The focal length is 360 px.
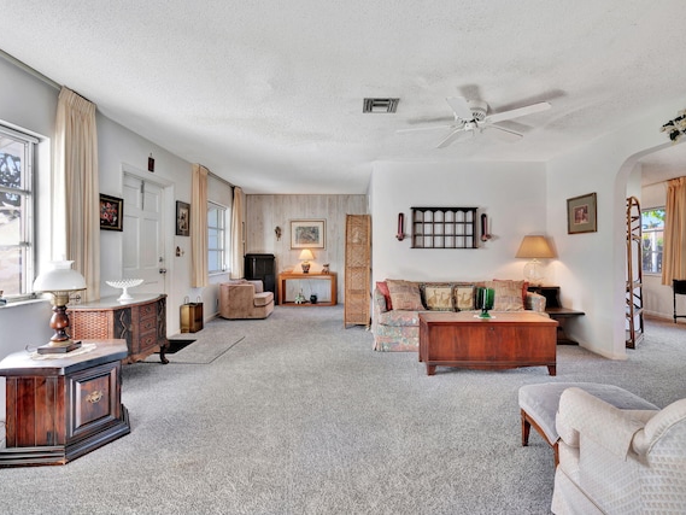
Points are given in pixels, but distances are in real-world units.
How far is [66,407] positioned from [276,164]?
169 inches

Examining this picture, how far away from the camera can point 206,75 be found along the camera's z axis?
2.83 m

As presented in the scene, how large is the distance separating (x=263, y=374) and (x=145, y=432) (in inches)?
50.2

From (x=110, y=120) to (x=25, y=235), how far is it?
157 centimetres

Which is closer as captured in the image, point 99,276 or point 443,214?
point 99,276

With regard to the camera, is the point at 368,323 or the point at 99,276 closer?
the point at 99,276

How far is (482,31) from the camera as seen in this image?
2.21 metres

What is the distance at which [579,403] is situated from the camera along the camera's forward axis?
4.69 feet

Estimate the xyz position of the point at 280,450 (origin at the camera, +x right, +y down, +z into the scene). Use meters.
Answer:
(-0.38, 1.18, 2.22)

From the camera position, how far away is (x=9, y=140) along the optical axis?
2.86m

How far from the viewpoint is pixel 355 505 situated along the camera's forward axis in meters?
1.71

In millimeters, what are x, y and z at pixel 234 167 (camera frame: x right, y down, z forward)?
(-1779, -1486, 5983)

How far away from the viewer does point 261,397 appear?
3.04 metres

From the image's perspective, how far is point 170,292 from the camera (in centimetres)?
525

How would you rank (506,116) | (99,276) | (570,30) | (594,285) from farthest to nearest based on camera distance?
1. (594,285)
2. (99,276)
3. (506,116)
4. (570,30)

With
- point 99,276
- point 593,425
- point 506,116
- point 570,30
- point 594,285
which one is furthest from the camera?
point 594,285

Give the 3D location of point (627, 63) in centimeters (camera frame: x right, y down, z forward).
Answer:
(207, -141, 258)

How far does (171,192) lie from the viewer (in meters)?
5.22

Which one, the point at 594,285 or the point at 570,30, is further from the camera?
the point at 594,285

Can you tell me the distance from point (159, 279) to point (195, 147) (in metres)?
1.85

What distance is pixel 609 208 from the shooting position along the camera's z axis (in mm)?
4154

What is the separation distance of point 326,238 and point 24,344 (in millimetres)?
6220

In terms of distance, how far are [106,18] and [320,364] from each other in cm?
333
